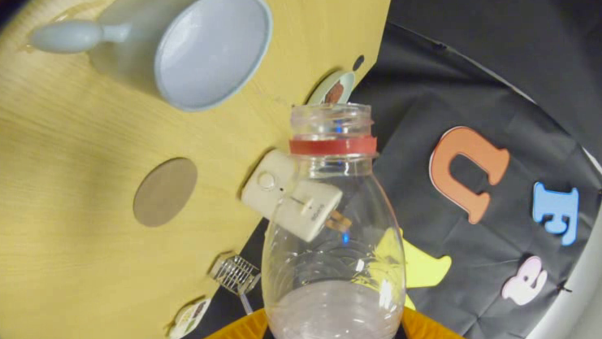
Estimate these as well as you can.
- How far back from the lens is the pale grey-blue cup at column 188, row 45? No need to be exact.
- About 13 cm
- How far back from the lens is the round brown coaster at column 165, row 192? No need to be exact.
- About 33 cm
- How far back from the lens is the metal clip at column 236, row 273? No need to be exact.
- About 57 cm
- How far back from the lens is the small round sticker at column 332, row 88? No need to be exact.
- About 57 cm
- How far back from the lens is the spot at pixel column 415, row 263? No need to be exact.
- About 78 cm
